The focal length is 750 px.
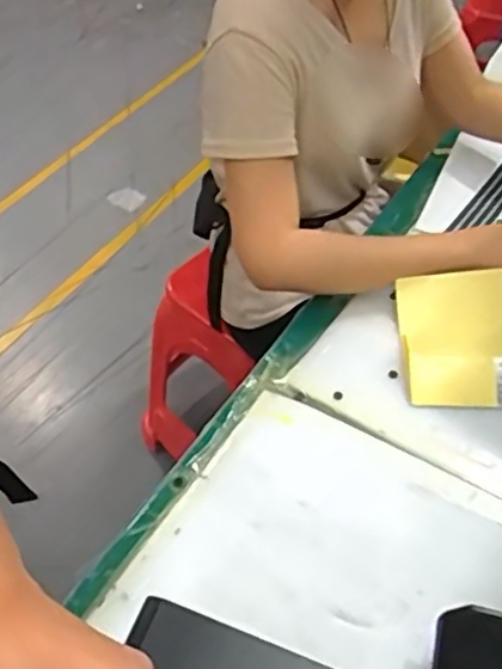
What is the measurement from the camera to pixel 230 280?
1.135 metres

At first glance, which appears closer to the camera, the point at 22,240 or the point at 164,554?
the point at 164,554

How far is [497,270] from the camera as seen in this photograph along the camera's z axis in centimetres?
87.1

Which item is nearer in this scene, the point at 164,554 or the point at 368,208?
the point at 164,554

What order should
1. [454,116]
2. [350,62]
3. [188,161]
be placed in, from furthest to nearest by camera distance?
[188,161] > [454,116] > [350,62]

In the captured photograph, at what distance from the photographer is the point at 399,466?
76.8 cm

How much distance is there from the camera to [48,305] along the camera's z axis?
2.047 metres

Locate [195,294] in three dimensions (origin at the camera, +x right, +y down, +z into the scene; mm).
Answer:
(-97, -70, 1297)

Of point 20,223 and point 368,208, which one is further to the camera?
point 20,223

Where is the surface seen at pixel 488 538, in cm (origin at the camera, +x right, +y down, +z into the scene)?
(21.7, 18.7, 71.8)

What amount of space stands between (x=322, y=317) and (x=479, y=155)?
41.3 centimetres

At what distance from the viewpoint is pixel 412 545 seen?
710 mm

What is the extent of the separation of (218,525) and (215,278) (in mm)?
519

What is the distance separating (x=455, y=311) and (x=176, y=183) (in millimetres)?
1367

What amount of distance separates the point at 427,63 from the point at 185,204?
1.095 metres

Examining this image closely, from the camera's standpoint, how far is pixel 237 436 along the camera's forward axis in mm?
791

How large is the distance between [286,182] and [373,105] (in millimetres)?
237

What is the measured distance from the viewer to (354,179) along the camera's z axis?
1022mm

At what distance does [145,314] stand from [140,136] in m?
0.649

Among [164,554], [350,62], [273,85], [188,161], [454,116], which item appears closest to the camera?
[164,554]

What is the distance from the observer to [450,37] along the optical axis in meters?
1.002

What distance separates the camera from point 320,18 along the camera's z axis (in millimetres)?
862

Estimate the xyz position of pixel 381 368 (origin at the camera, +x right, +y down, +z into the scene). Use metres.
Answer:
(0.144, 0.037, 0.852)
